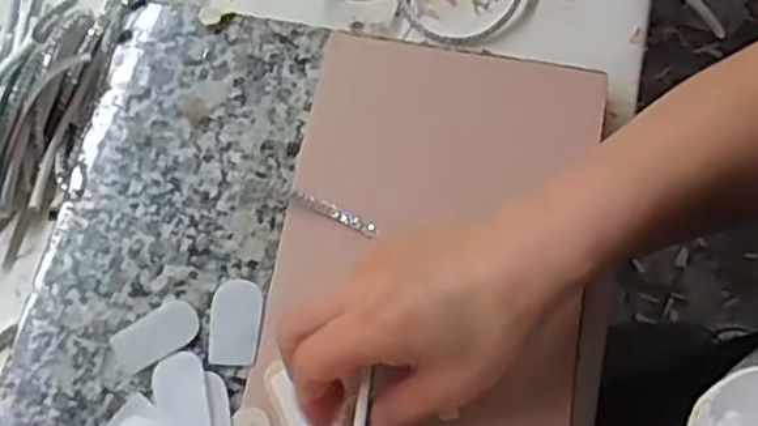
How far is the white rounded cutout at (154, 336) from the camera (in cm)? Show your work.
Endpoints: (117, 361), (195, 310)
Real size ≈ 4.6 cm
Apparent size = √((195 − 117)² + (361 − 310)²) = 93 px
Focal length ≈ 790 px
Distance = focal length × real size / apparent size = 790 × 4.6 / 93 = 39.1 cm
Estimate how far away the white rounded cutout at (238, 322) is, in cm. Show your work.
Endpoints: (239, 278), (231, 366)
Real size ≈ 4.4 cm
Apparent size = √((239 − 231)² + (366 − 278)²) = 88 px
Distance = focal length × real size / apparent size = 790 × 4.4 / 88 = 39.5 cm
